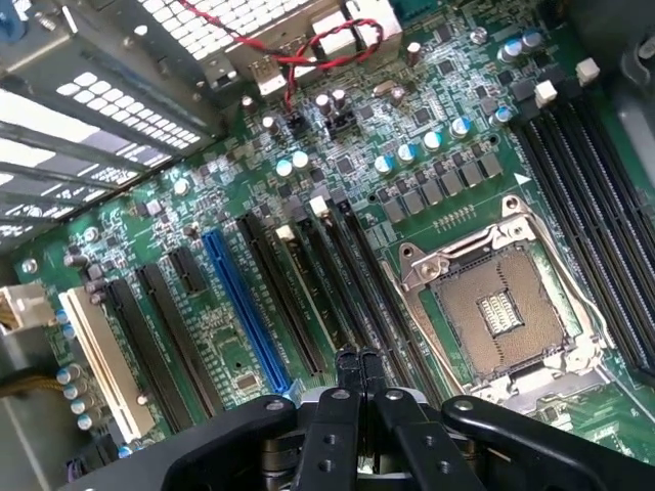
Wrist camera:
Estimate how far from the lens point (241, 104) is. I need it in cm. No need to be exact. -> 21 centimetres.
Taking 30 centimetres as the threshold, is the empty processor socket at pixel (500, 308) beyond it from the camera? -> No.
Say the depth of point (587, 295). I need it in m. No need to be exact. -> 0.20 metres.
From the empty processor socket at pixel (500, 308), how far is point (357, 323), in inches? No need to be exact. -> 3 inches.
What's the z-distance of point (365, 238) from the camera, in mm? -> 202 millimetres.
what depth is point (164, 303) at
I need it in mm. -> 211 millimetres.
